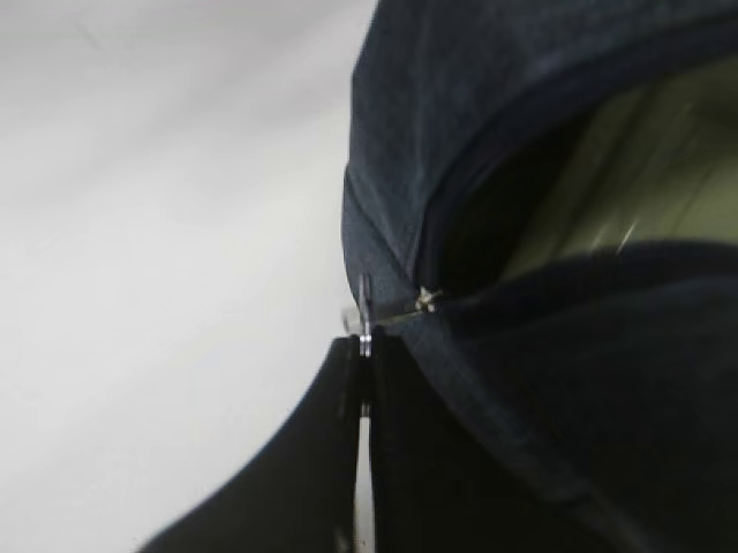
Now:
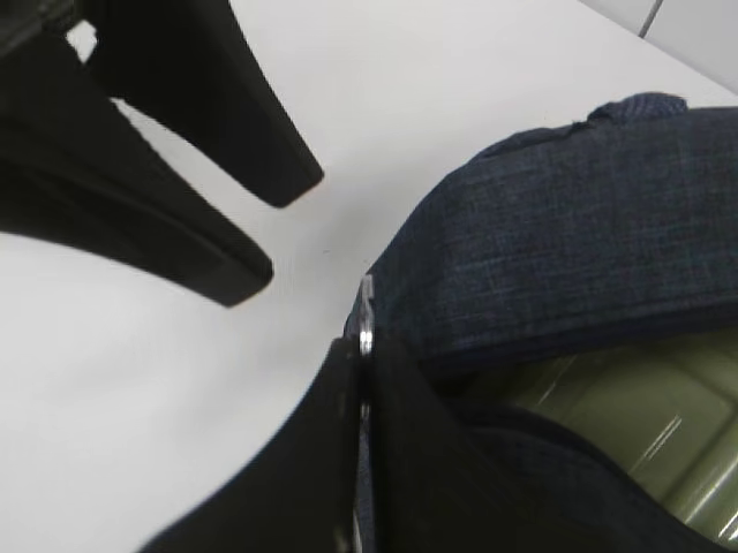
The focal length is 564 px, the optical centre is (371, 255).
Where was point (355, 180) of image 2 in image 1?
[329, 18]
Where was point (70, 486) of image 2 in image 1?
[28, 379]
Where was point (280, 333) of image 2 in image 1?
[256, 195]
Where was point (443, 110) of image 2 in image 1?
out of view
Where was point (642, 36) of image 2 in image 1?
out of view
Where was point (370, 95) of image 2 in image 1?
out of view
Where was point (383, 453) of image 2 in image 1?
on the gripper
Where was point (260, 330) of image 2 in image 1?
[231, 194]
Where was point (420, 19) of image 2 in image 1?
out of view
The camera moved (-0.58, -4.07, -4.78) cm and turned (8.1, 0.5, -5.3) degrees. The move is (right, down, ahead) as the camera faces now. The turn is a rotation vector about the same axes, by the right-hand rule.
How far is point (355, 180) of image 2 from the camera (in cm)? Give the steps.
In image 1: (329, 18)
Lens distortion: small
Corrected for the turn = (329, 18) rotated by (-8.1, -0.5, 5.3) degrees = (344, 104)
Shift in y = 104 - 180 = -76 px
Pixels from centre = 104 - 255 = -151 px
Depth = (focal length · move down - pixels from centre · move ahead) / shift = (564 · (-4.07) - (-151) · (-4.78)) / (-76) = (-2295.48 - 721.78) / (-76) = -3017.26 / (-76) = 39.7 cm
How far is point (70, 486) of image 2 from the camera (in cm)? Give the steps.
In image 1: (28, 379)
Lens distortion: small
Corrected for the turn = (28, 379) rotated by (-8.1, -0.5, 5.3) degrees = (-6, 432)
Shift in x = -6 - 70 = -76 px
Pixels from centre = -6 - 371 = -377 px
Depth = (focal length · move right - pixels from centre · move ahead) / shift = (564 · (-0.58) - (-377) · (-4.78)) / (-76) = (-327.12 - 1802.06) / (-76) = -2129.18 / (-76) = 28.0 cm
